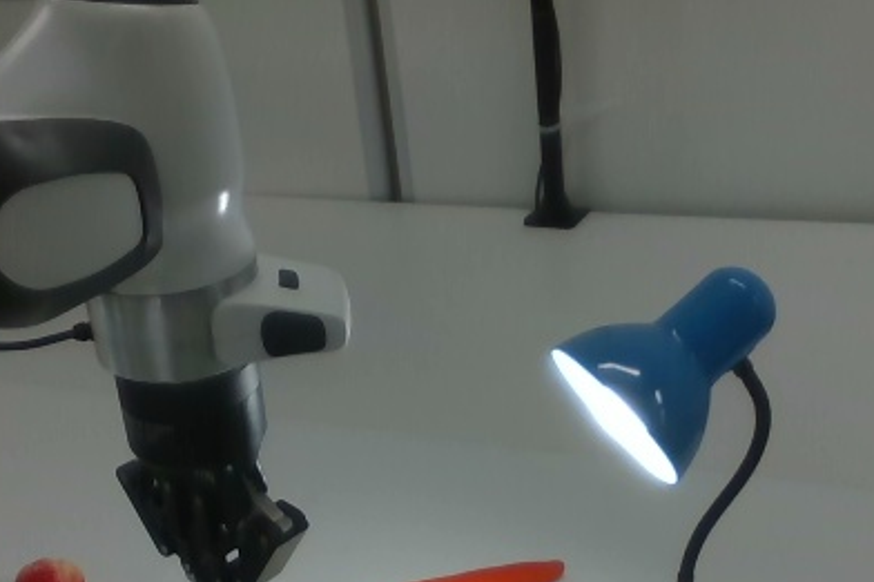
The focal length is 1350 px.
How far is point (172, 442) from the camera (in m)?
0.686
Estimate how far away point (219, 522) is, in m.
0.731
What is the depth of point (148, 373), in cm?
65.9
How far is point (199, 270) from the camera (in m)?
0.636
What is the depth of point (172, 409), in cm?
67.6
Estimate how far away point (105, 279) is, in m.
0.597
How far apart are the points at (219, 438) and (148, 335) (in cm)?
7.0
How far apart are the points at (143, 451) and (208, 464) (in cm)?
3.5
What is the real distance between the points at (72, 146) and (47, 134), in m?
0.011
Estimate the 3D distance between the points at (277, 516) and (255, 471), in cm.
2.6
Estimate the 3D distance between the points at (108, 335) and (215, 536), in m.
0.132
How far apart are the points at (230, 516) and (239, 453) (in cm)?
3.9
